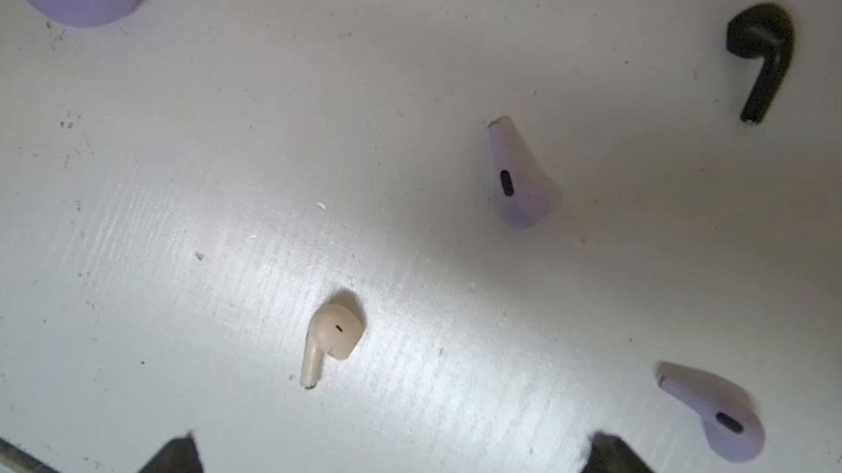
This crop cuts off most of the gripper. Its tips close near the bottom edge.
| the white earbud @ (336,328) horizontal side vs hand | left |
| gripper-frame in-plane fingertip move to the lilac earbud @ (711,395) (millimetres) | right by 101, down by 45 |
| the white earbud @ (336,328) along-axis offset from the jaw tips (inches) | 2.8 |
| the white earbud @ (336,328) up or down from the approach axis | down |
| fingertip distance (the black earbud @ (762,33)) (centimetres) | 15.1 |
